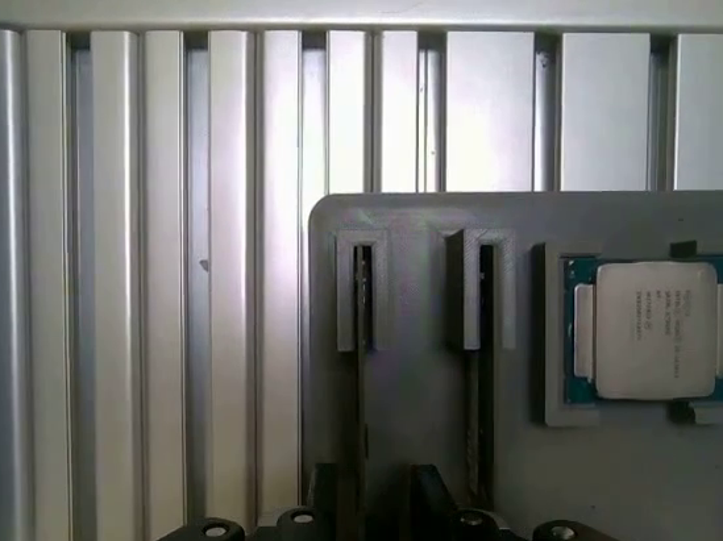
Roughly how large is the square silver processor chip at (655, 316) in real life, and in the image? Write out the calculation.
Physical size: about 4.2 cm
Edges: (655, 262), (655, 399)
Size in the image = 399 - 262 = 137 px
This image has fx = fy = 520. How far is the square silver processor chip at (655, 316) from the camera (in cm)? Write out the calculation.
Depth = focal length * physical size / size in the image = 520 * 4.2 / 137 = 15.9 cm
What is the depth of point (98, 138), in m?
0.179
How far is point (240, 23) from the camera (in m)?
0.177
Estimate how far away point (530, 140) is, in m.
0.178
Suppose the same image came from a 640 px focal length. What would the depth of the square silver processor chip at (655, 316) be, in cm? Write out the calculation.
Depth = focal length * physical size / size in the image = 640 * 4.2 / 137 = 19.6 cm
